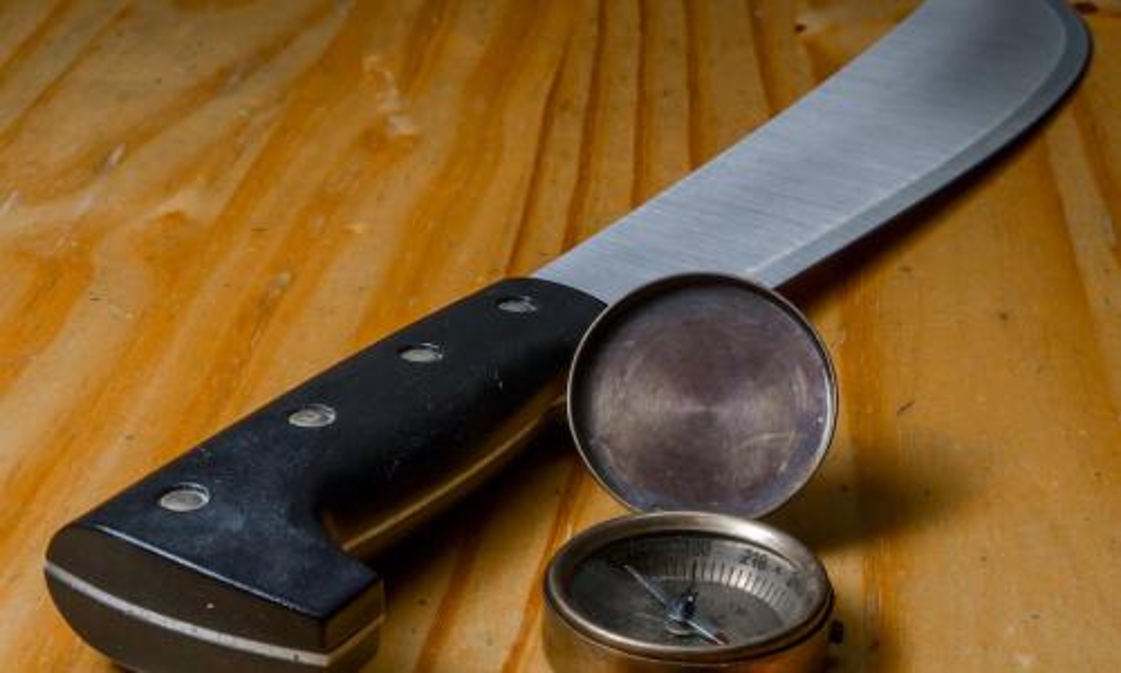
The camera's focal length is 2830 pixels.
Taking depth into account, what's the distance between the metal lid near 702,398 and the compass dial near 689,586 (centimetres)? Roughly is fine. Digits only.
4
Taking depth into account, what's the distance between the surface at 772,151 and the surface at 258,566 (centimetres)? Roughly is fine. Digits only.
26
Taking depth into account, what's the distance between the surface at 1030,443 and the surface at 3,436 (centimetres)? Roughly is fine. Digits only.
19
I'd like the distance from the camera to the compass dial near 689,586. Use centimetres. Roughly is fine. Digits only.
47
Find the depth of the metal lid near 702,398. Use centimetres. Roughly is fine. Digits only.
49
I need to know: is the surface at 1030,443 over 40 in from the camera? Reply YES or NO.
NO
